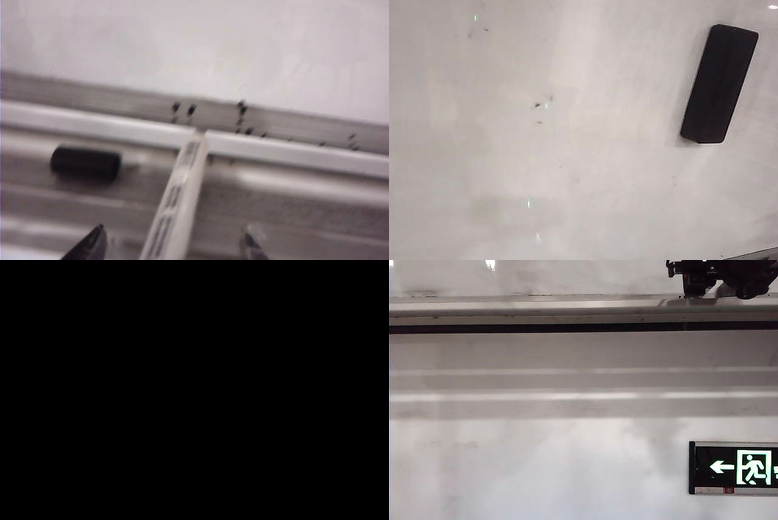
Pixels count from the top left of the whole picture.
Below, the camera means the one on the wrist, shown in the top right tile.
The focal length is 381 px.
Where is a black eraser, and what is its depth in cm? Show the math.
Position in the image: (720, 84)
Edge pixels: (695, 78), (739, 91)
Size in the image = √((739 - 695)² + (91 - 78)²) = 46 px
True size ≈ 5.3 cm
Distance = focal length · true size / size in the image = 381 · 5.3 / 46 = 43.9 cm
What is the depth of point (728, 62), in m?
0.40
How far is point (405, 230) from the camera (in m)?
0.31
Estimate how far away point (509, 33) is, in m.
0.29
